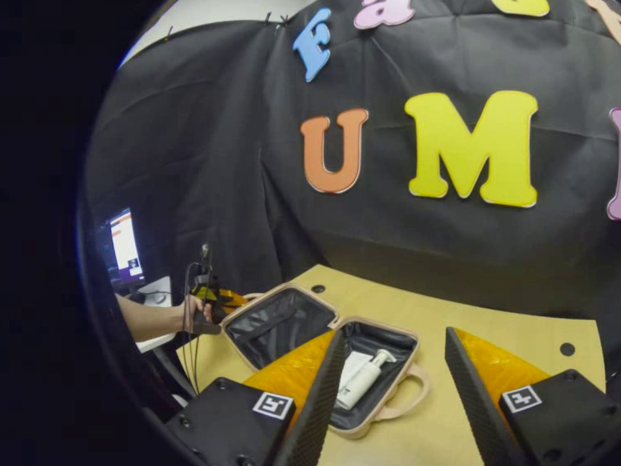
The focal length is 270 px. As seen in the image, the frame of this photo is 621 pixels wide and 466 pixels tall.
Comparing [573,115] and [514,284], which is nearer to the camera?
[573,115]

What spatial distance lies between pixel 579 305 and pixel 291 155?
125.3 cm

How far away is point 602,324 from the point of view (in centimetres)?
39.1

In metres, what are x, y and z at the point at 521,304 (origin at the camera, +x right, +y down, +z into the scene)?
(0.624, 0.246, 0.605)

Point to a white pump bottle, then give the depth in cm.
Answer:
(361,379), 45.5 cm

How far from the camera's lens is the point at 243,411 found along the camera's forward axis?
0.070m

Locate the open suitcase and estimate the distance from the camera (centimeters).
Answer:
(287, 325), 69.9 centimeters

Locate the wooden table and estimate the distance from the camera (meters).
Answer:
(514, 329), 0.536 meters

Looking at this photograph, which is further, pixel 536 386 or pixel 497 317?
pixel 497 317

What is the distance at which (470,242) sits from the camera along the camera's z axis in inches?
26.91

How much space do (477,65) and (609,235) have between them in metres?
0.639

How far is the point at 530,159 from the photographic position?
0.481 m

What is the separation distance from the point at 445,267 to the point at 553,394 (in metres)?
0.804

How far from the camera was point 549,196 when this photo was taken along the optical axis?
1.535ft

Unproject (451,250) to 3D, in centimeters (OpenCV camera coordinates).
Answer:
(42.2, 5.8, 73.5)

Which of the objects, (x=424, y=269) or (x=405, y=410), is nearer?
(x=405, y=410)

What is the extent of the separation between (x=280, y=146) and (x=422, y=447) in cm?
125.7

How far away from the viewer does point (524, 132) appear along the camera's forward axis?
472mm

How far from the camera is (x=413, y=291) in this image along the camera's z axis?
885mm

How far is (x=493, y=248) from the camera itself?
0.633m
